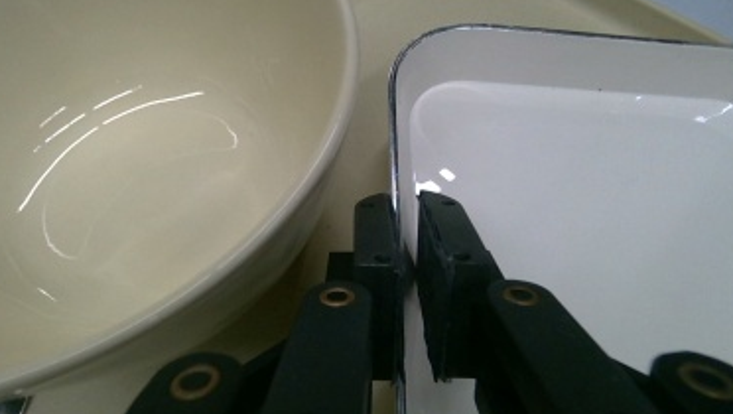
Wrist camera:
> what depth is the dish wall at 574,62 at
5 in
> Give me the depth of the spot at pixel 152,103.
6 in
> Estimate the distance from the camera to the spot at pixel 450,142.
5 in
